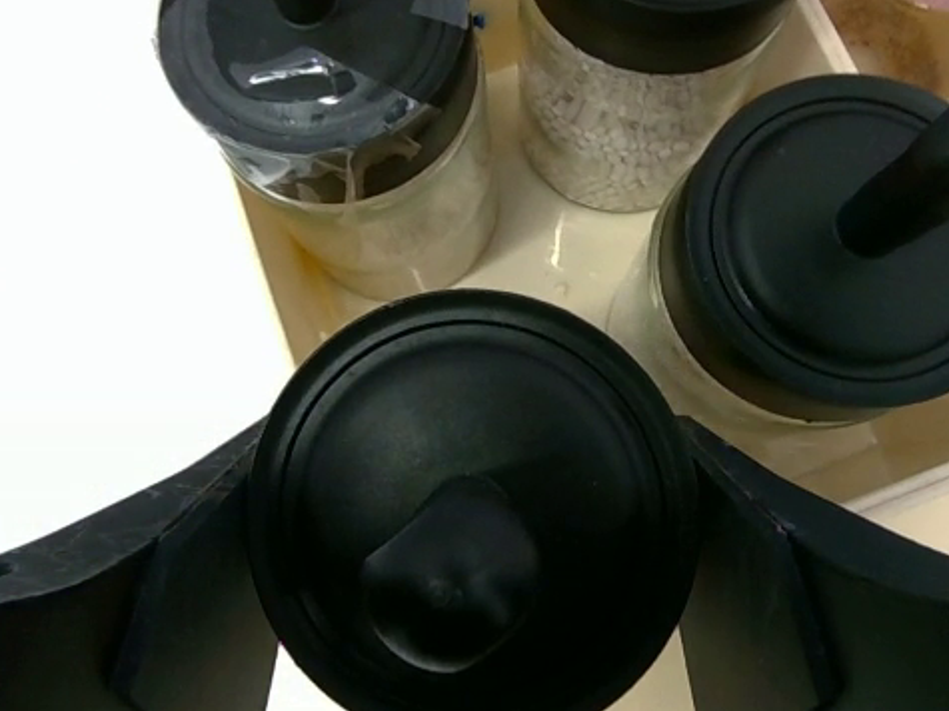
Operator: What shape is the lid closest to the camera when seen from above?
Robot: It is round.
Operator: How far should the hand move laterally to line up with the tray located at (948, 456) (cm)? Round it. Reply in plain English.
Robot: I'd say 11 centimetres to the right.
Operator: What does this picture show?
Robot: A close view from above shows several clear jars with black lids in a cream-coloured tray, with one black-lidded item held between the dark fingers of a gripper.
